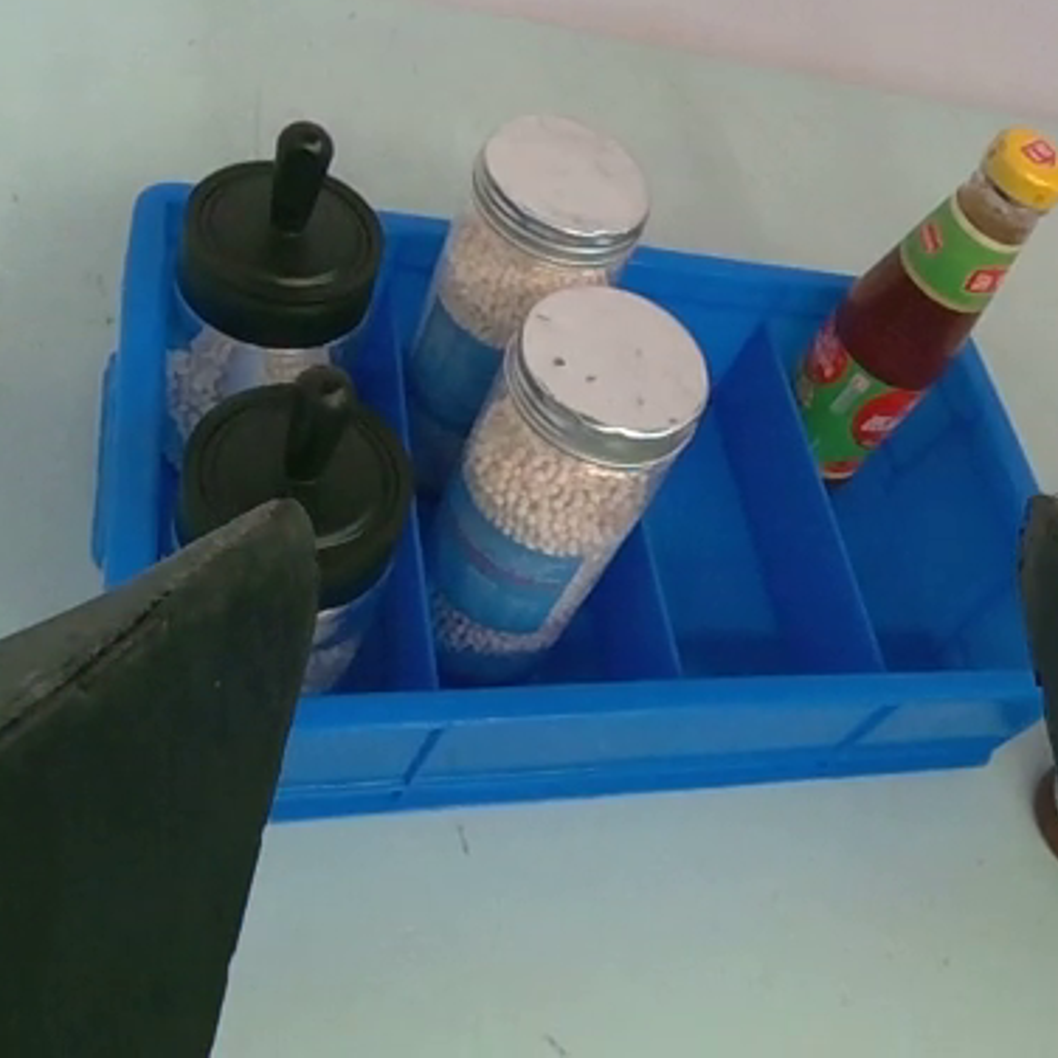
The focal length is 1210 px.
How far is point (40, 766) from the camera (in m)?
0.083
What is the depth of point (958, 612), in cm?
51.7
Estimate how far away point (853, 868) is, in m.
0.451
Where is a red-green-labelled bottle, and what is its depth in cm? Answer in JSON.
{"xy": [884, 347], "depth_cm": 48.5}
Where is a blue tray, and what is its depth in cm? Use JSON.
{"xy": [792, 648], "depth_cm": 48.6}
